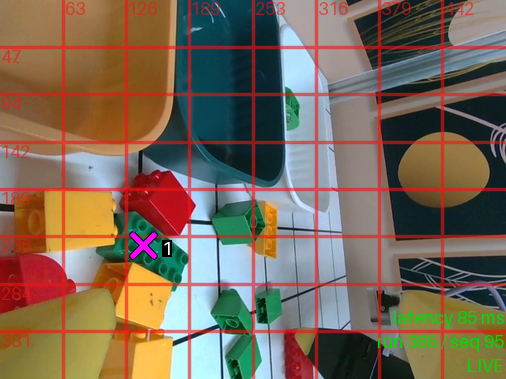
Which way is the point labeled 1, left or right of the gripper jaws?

left

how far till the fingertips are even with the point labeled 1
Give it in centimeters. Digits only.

10.7

